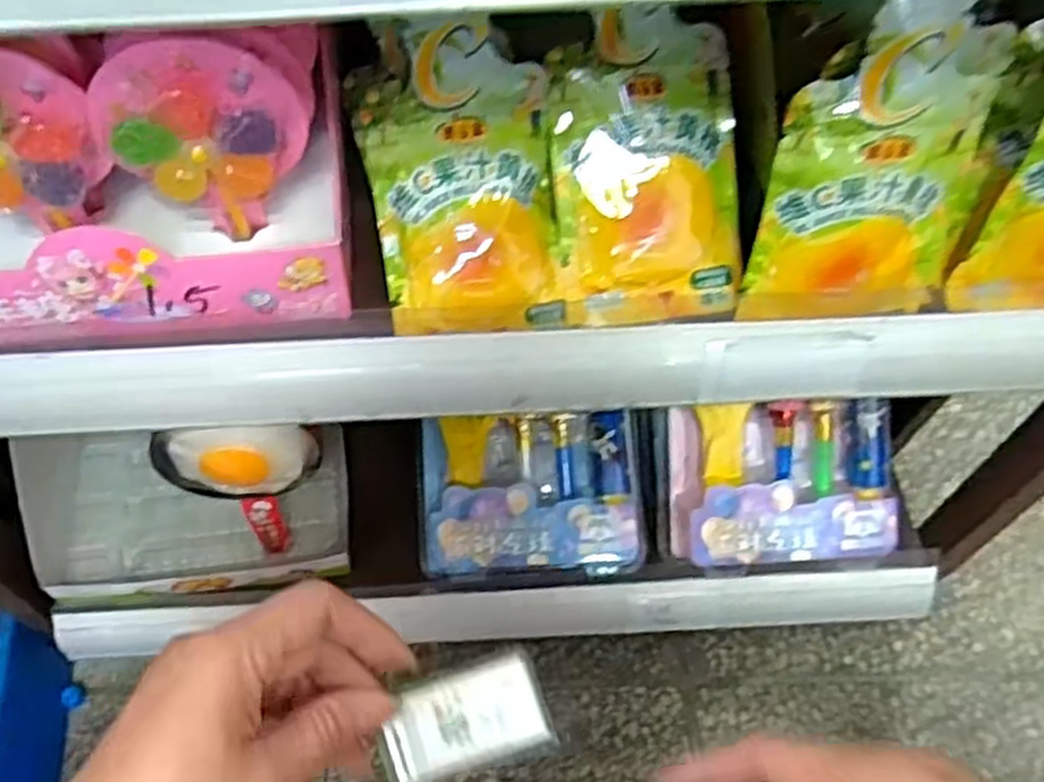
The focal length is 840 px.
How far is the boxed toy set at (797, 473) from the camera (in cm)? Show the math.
Edges: (669, 483), (893, 483)
True span ~ 14.4 cm
Span in pixels = 893 - 669 = 224 px
Depth = focal length * true span / span in pixels = 840 * 14.4 / 224 = 54.0 cm
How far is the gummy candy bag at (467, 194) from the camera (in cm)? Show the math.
Edges: (441, 15), (463, 330)
True span ~ 13.4 cm
Span in pixels = sqrt((463 - 441)**2 + (330 - 15)**2) = 316 px
Depth = focal length * true span / span in pixels = 840 * 13.4 / 316 = 35.6 cm
